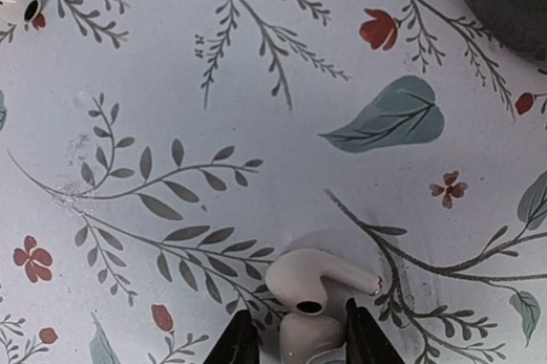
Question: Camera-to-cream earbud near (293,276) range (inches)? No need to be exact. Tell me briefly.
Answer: 3 inches.

